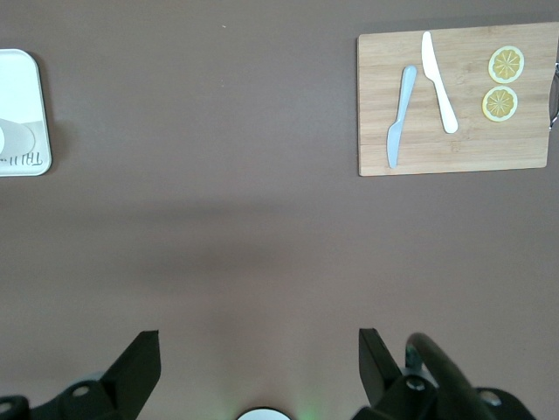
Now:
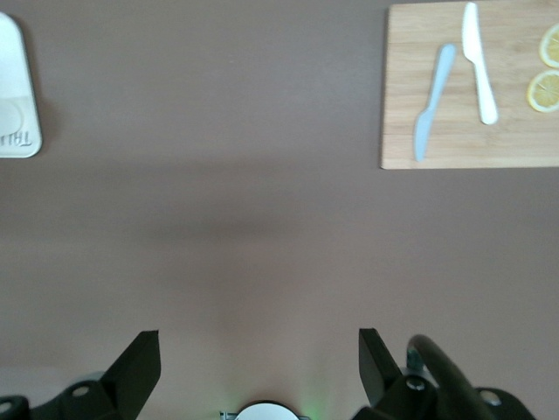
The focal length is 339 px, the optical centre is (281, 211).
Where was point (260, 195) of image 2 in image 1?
[251, 204]
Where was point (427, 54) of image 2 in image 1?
[393, 75]
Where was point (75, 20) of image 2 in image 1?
[86, 54]
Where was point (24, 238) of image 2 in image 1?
[31, 252]
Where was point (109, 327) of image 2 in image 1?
[109, 337]
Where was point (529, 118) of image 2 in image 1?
[486, 127]
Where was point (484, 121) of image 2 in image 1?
[447, 130]
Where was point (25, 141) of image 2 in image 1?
[36, 161]
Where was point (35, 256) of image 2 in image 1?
[40, 269]
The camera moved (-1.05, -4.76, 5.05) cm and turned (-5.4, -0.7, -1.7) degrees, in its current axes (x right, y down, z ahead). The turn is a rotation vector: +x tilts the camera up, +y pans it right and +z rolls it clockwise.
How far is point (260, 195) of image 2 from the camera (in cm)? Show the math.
Match in image 1: (251, 204)
Lens distortion: small
Without the rotation = (251, 204) rotated by (5.4, 0.7, 1.7) degrees = (256, 171)
Disparity in y = 171 - 195 = -24 px
Pixels from centre = 171 - 211 = -40 px
Depth = (focal length * move down - pixels from centre * move ahead) / disparity = (339 * (-4.76) - (-40) * 5.05) / (-24) = (-1613.64 - (-202)) / (-24) = -1411.64 / (-24) = 58.8 cm
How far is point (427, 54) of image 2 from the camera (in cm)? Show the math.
Match in image 1: (393, 75)
Lens distortion: small
Without the rotation = (393, 75) rotated by (5.4, 0.7, 1.7) degrees = (407, 39)
Disparity in x = 407 - 427 = -20 px
Pixels from centre = 407 - 281 = 126 px
Depth = (focal length * move right - pixels from centre * move ahead) / disparity = (339 * (-1.05) - 126 * 5.05) / (-20) = (-355.95 - 636.3) / (-20) = -992.25 / (-20) = 49.6 cm
